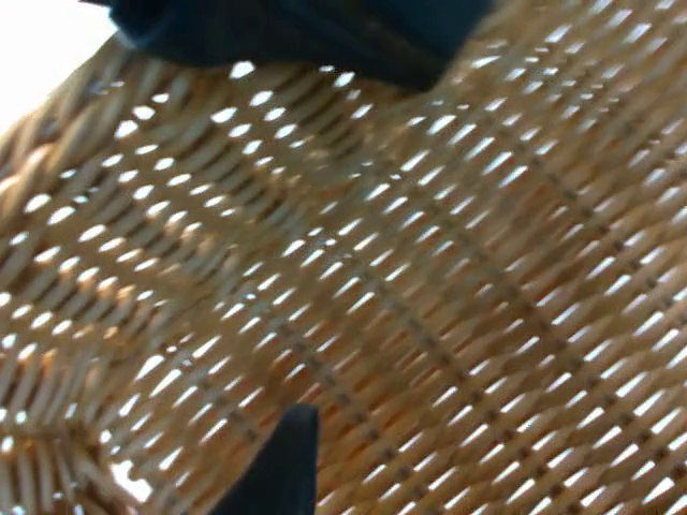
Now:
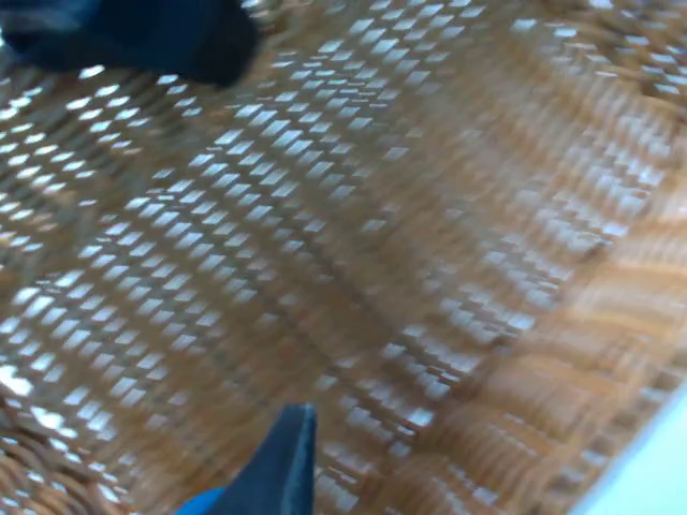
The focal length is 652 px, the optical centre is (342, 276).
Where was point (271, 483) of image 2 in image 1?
on the gripper
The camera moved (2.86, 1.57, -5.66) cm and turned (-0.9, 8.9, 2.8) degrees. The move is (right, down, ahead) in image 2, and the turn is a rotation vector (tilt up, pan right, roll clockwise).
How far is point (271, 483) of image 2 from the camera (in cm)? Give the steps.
Match in image 1: it moves with the camera, so can't triangulate
Estimated depth: about 8.7 cm
